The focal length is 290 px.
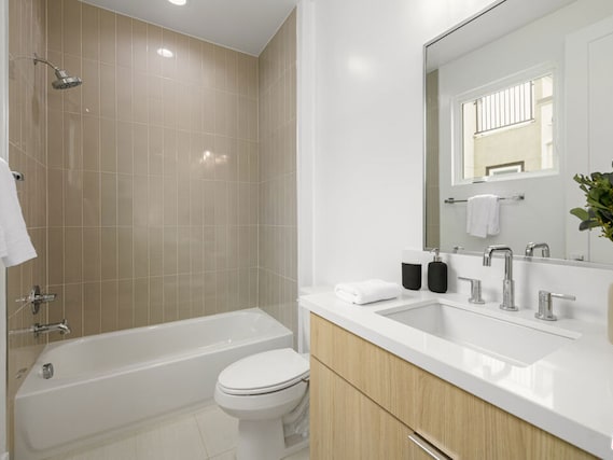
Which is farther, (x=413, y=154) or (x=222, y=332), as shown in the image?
(x=222, y=332)

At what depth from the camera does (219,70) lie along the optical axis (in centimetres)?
261

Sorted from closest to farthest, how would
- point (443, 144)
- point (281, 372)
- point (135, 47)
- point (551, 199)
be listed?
point (551, 199) → point (443, 144) → point (281, 372) → point (135, 47)

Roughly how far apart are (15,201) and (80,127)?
4.43ft

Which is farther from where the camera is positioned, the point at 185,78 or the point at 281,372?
the point at 185,78

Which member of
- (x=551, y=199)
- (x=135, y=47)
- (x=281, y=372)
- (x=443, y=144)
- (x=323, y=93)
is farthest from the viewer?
(x=135, y=47)

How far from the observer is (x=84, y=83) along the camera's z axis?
2.15 m

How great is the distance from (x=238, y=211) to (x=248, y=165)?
44cm

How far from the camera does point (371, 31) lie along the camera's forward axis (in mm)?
1487

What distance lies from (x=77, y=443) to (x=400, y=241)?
1.97 m

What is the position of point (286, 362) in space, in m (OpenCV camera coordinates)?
(-0.11, 0.70, 1.57)

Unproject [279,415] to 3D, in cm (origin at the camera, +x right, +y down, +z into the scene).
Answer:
(-12, 87, 139)

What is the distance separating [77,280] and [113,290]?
0.23 m

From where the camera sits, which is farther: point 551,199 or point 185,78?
point 185,78

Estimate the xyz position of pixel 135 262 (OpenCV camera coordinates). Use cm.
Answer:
(-132, 25, 233)

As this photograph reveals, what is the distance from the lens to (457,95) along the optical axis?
1151mm

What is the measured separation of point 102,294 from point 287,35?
7.81 feet

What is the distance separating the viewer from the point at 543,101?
0.88m

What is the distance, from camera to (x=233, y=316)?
104 inches

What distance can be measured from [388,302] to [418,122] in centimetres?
78

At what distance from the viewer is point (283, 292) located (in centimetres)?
236

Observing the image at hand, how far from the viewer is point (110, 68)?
222 cm

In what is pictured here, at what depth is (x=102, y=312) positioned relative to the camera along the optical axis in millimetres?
2237
